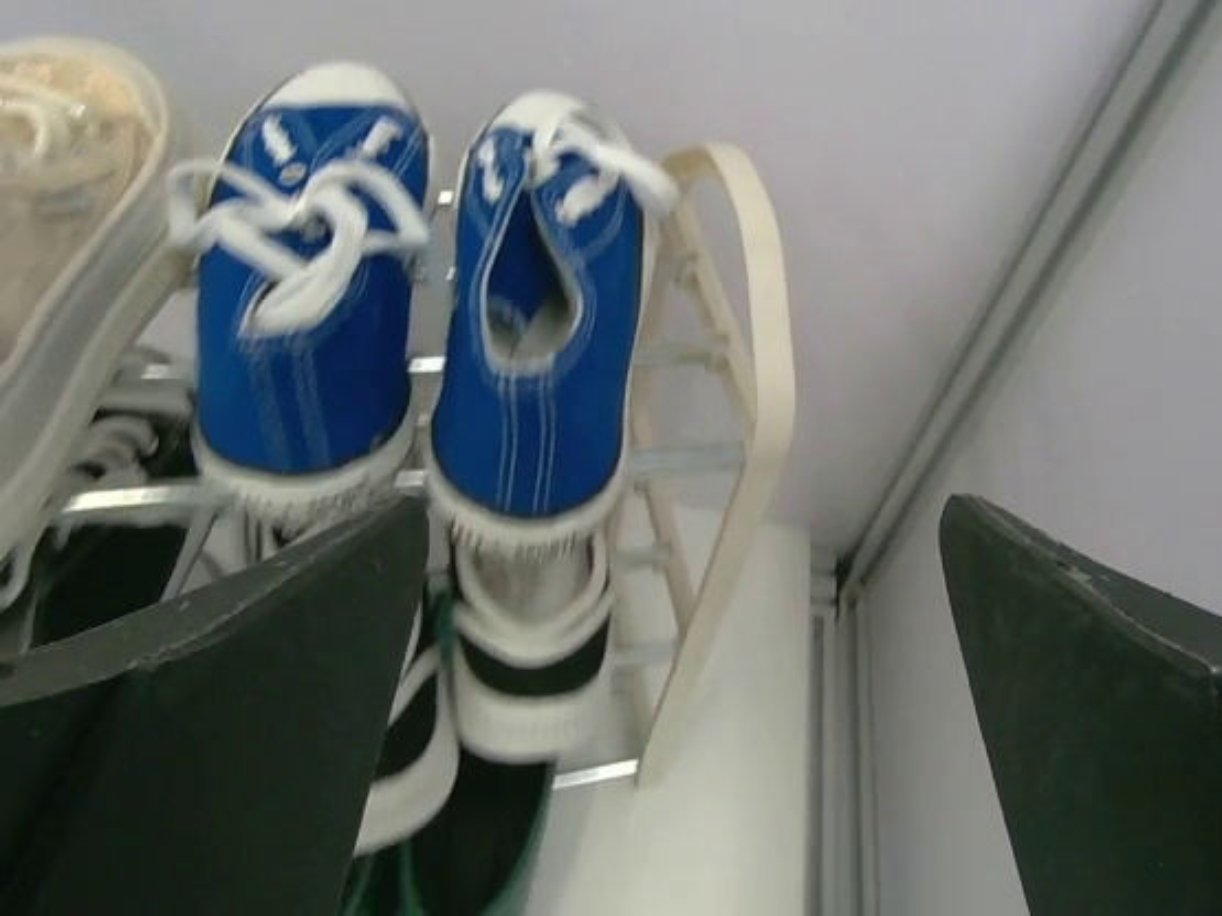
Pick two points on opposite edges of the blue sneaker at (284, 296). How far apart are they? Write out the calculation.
Actual size ≈ 6.7 cm
Opposite edges: (199, 296), (410, 296)
Size in the image = 410 - 199 = 211 px
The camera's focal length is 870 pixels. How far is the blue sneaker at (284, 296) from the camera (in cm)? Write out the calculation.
Depth = focal length × actual size / size in the image = 870 × 6.7 / 211 = 27.6 cm
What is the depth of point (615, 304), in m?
0.307
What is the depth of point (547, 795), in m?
0.488
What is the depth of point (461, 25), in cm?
48.3
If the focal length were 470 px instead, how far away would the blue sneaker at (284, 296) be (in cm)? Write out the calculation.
Depth = focal length × actual size / size in the image = 470 × 6.7 / 211 = 14.9 cm
